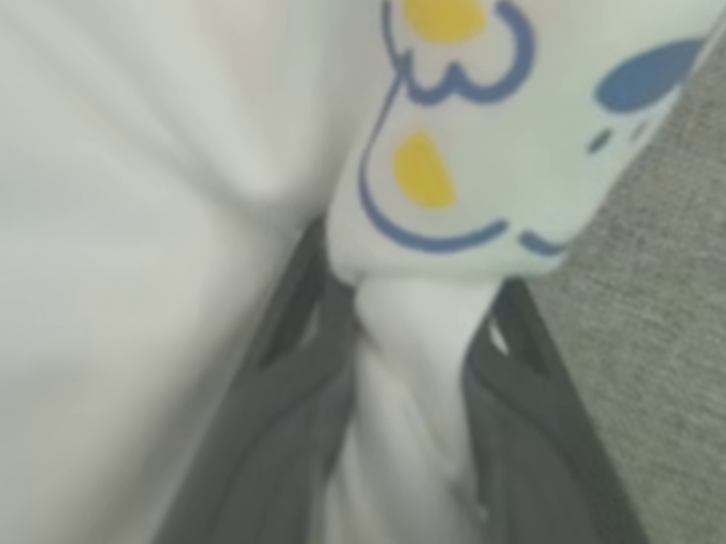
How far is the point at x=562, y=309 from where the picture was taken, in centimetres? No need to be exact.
Approximately 11 centimetres.
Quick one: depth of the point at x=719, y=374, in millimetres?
Looks like 105 millimetres.
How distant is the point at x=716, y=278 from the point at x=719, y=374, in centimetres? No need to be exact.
About 1 centimetre apart.
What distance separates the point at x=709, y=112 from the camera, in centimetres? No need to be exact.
Depth: 10 centimetres.
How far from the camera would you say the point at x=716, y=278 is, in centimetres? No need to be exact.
Maybe 10 centimetres.
